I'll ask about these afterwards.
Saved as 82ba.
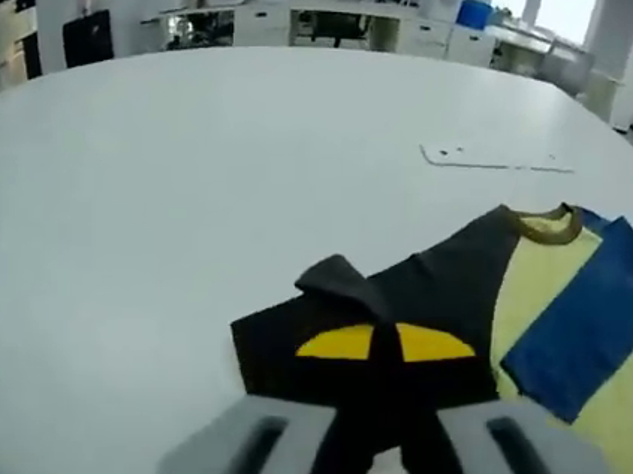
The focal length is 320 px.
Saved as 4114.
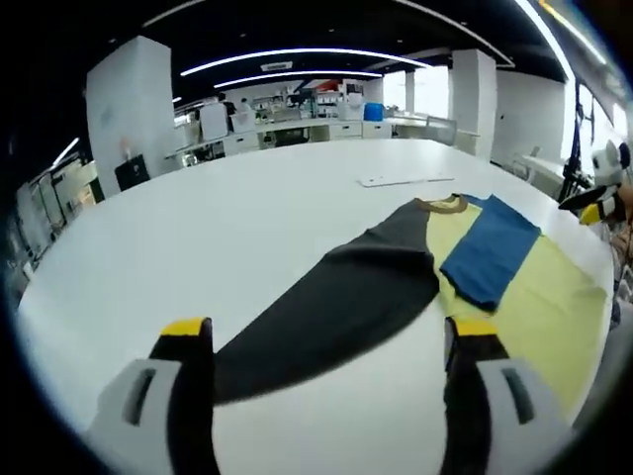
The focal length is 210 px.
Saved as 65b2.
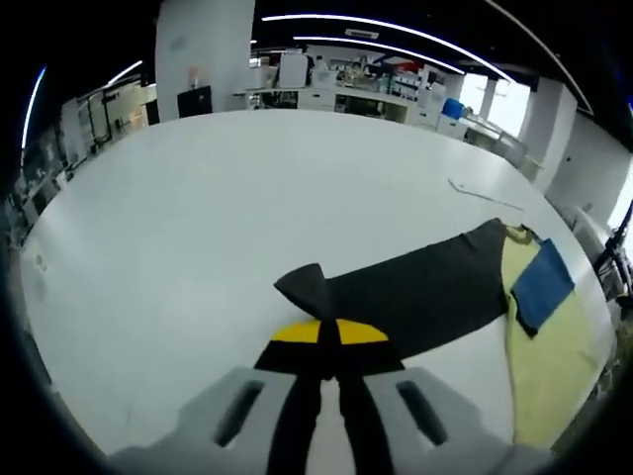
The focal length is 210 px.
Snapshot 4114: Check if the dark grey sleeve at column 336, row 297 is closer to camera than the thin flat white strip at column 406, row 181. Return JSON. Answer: {"result": true}
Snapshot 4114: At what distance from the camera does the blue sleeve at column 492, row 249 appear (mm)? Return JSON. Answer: {"result_mm": 239}
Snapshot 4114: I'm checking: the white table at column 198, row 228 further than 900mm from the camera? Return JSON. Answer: {"result": false}
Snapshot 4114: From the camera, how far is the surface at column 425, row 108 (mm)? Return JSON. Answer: {"result_mm": 4768}
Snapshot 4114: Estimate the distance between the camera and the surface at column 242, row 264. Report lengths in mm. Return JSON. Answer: {"result_mm": 261}
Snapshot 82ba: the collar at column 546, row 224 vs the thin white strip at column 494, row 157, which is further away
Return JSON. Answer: {"result": "thin white strip"}
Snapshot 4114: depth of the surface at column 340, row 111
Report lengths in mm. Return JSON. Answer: {"result_mm": 2296}
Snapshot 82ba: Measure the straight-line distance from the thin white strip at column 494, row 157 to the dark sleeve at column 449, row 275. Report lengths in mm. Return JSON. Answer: {"result_mm": 269}
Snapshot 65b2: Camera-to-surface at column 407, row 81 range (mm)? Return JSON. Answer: {"result_mm": 4467}
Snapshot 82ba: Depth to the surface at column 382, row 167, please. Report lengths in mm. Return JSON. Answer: {"result_mm": 389}
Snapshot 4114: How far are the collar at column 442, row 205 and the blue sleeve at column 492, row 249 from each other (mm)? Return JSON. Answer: {"result_mm": 143}
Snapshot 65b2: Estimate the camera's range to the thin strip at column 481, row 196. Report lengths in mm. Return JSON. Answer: {"result_mm": 408}
